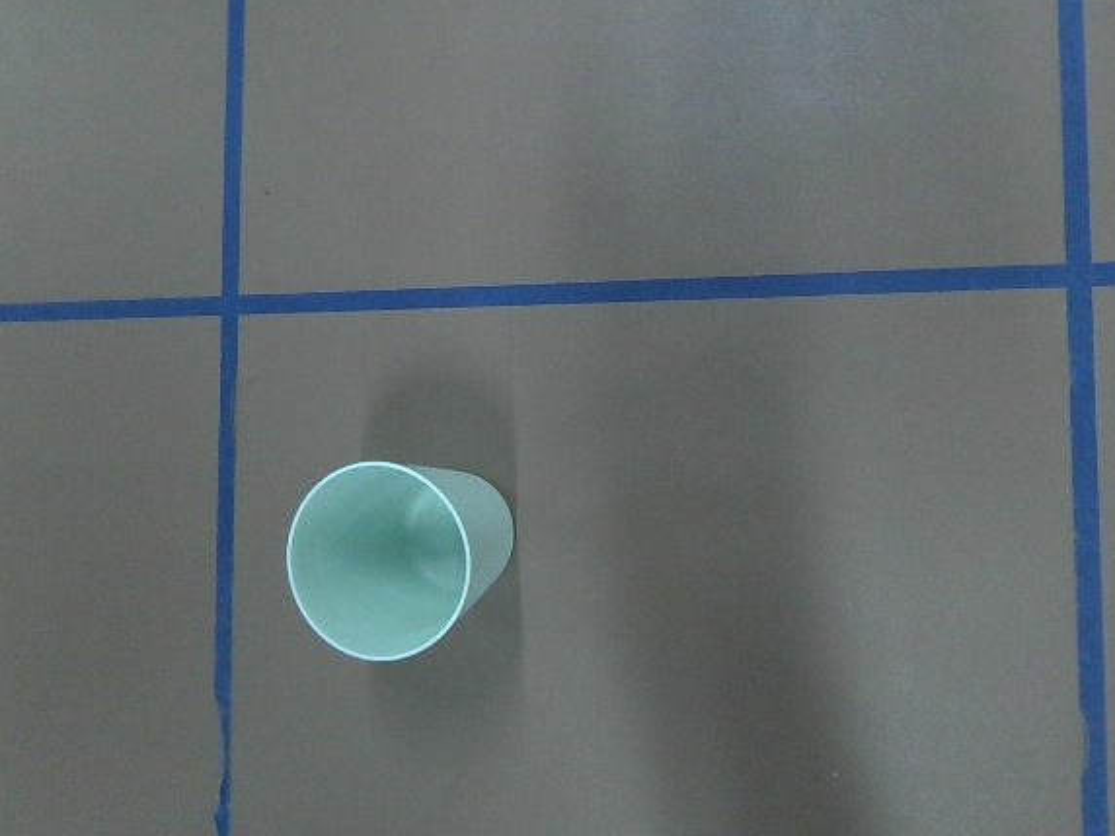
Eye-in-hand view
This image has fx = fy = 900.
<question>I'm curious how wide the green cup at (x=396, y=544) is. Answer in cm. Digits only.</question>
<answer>8.6</answer>
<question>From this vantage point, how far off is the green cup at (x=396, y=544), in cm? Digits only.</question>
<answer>43.0</answer>
